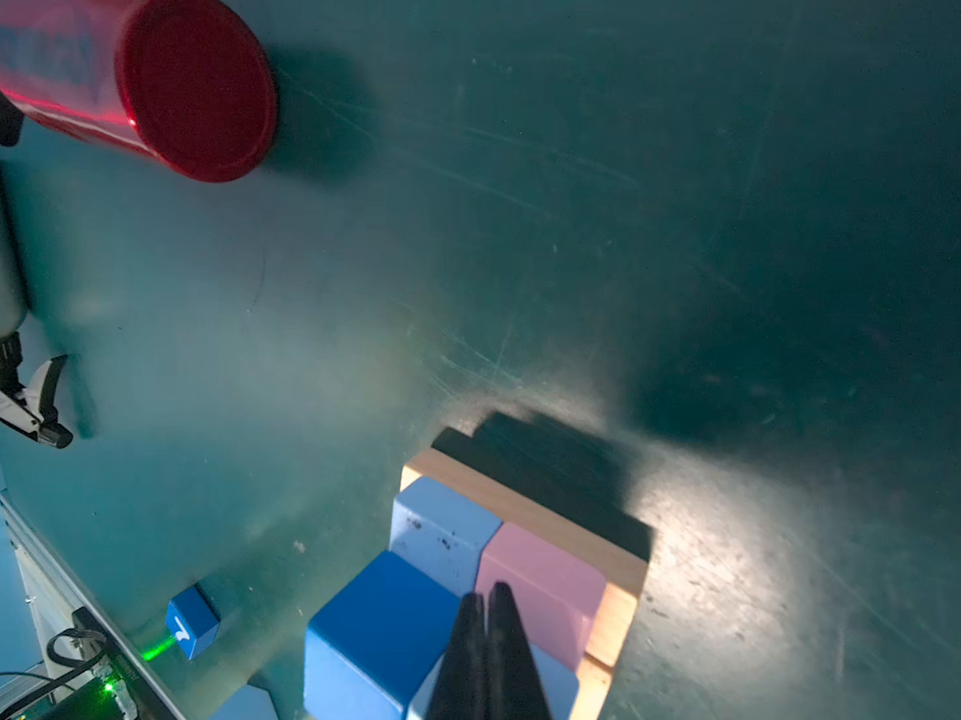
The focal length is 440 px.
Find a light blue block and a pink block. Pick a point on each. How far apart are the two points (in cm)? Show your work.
Light blue block: pixel (446, 528), depth: about 11.7 cm
Pink block: pixel (555, 582), depth: about 10.7 cm
Difference in the image plane: about 2.9 cm
Depth difference = 11.7 - 10.7 = 1.0 cm
Total distance = sqrt(difference in the image plane^2 + depth difference^2) = sqrt(2.9^2 + 1.0^2) = 3.1 cm
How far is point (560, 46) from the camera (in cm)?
10.2
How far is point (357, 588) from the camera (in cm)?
11.6
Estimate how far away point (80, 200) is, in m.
0.245
